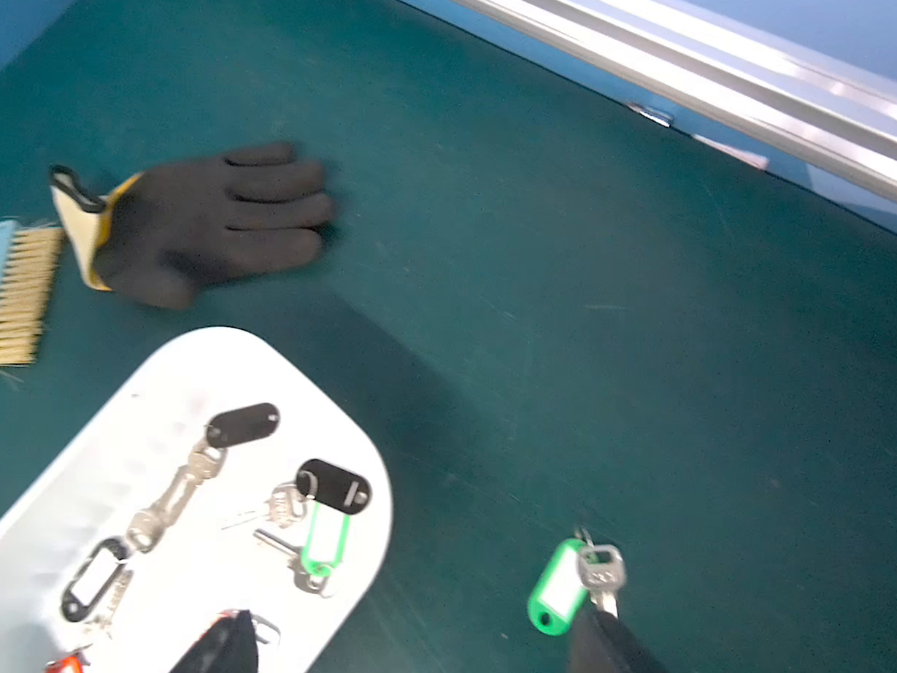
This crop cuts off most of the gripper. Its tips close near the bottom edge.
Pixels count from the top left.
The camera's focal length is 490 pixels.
**Question:** For a straight-on approach to the glove @ column 206, row 222, what lateral and vertical repositioning does the gripper need first? In centimeters, please. Leave out the unit. Use signs: + is right and down.
**Answer:** (-14.8, -2.2)

**Question:** What's the spacing between the jaw tips and the green-tagged key @ column 556, row 599? In centimeters, please. Leave out the unit.
**Answer:** 19.3

**Question:** Give the horizontal offset in the image from the fingertips to the black tag @ column 239, row 425. In centimeters, please. Leave out the unit. Count right as positive.
**Answer:** -10.9

**Question:** Distance from the jaw tips to the black tag @ column 239, row 425 along the approach axis? In centimeters, please. Leave out the unit.
**Answer:** 20.1

**Question:** Robot self-check: advance 20 cm in gripper direction; still short of the glove @ column 206, row 222?
**Answer:** Yes.

